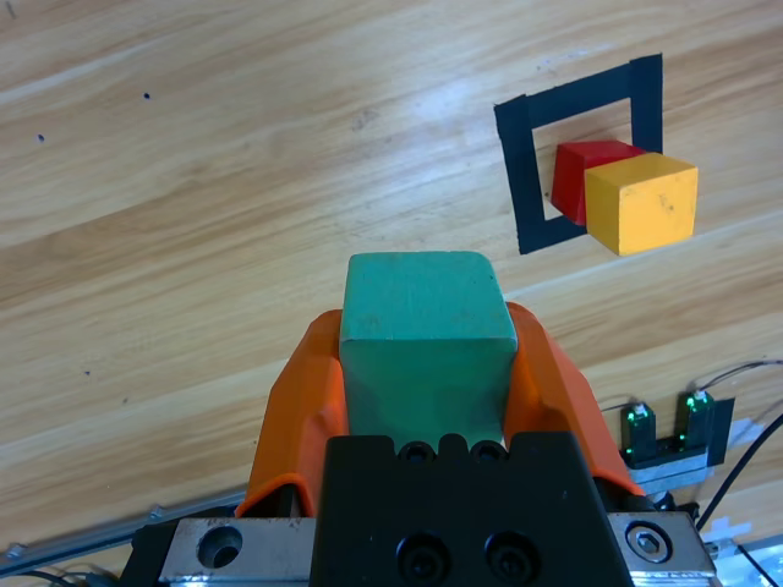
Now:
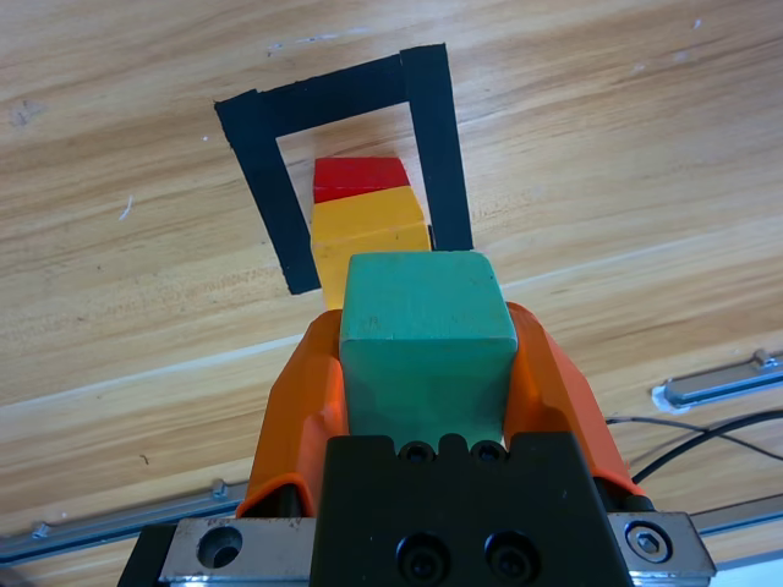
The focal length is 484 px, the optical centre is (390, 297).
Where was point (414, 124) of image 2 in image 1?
[631, 114]
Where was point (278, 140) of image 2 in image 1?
[533, 131]
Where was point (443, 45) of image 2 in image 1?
[660, 55]
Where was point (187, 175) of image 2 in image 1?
[464, 161]
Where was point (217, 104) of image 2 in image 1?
[496, 106]
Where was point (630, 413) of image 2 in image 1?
[776, 356]
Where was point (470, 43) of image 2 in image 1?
[680, 51]
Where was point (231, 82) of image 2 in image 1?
[509, 90]
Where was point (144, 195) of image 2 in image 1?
[430, 177]
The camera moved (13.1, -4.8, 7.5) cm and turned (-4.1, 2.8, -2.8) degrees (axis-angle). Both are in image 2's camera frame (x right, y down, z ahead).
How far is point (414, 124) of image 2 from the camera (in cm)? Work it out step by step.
Same point in image 1: (631, 114)
Lens distortion: small
Corrected for the turn = (631, 114) rotated by (4.1, -2.8, 2.8) degrees = (618, 90)
Shift in x = 618 - 414 = 204 px
Pixels from centre = 618 - 390 = 228 px
Depth = (focal length * move right - pixels from centre * move ahead) / shift = (484 * 13.1 - 228 * 7.5) / 204 = (6340.4 - 1710) / 204 = 4630.4 / 204 = 22.7 cm
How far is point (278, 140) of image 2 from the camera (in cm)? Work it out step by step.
Same point in image 1: (533, 131)
Lens distortion: small
Corrected for the turn = (533, 131) rotated by (4.1, -2.8, 2.8) degrees = (520, 101)
Shift in x = 520 - 278 = 242 px
Pixels from centre = 520 - 390 = 130 px
Depth = (focal length * move right - pixels from centre * move ahead) / shift = (484 * 13.1 - 130 * 7.5) / 242 = (6340.4 - 975) / 242 = 5365.4 / 242 = 22.2 cm
